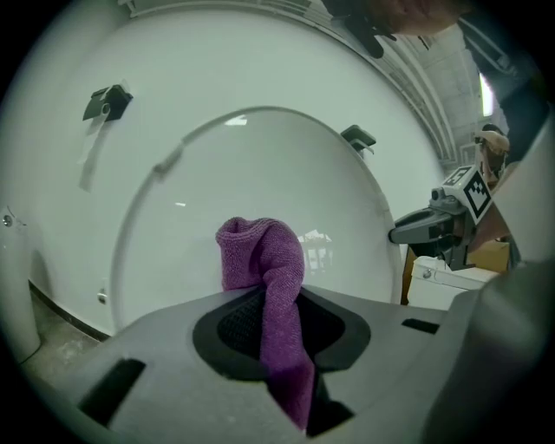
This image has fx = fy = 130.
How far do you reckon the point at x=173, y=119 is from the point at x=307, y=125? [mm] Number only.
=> 480
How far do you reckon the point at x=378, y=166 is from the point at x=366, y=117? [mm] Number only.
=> 350
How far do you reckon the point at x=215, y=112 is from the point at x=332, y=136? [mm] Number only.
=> 439
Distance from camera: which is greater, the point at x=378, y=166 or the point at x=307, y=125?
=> point at x=378, y=166
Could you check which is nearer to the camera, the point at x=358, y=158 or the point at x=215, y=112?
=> point at x=358, y=158
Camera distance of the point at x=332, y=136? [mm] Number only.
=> 166
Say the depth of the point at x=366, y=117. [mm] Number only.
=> 609
